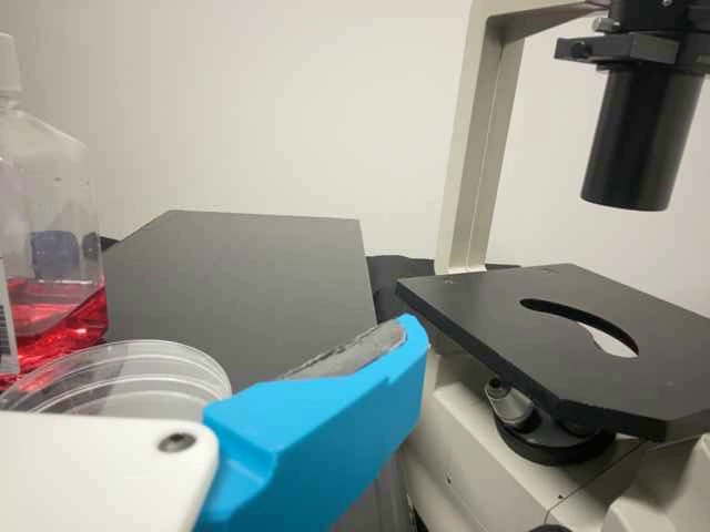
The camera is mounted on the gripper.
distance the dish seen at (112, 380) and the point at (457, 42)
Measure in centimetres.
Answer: ~93.0 cm
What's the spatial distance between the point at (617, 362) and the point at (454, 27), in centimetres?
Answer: ~85.7 cm
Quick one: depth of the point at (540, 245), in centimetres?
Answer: ~109.8 cm
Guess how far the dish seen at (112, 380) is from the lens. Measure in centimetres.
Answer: ~22.8 cm
